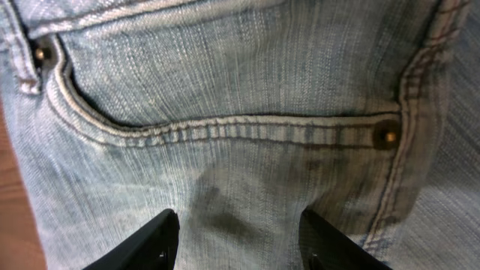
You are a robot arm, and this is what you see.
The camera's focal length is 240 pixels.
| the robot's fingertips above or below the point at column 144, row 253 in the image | above |
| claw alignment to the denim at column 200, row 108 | left: 1 cm, up: 4 cm |
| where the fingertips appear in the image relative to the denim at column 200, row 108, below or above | below |
